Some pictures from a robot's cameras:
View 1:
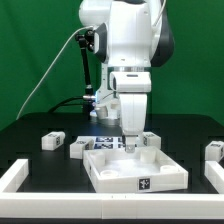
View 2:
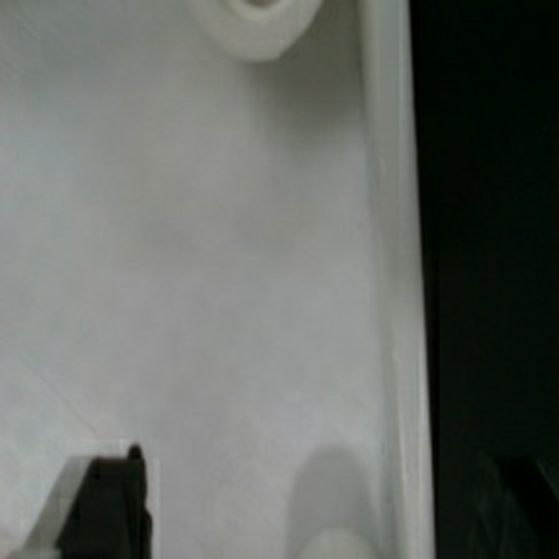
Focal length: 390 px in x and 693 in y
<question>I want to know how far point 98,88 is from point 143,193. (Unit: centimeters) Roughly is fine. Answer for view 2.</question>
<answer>2 cm.</answer>
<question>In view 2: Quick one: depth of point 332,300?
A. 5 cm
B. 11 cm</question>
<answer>B.</answer>
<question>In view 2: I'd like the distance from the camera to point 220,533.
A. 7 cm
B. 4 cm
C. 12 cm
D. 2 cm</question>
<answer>C.</answer>
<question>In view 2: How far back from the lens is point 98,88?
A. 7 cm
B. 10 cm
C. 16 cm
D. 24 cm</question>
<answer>B.</answer>
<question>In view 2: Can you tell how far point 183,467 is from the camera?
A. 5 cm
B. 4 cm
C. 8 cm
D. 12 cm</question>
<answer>D.</answer>
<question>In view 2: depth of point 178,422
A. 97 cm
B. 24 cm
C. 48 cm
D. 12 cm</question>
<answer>D.</answer>
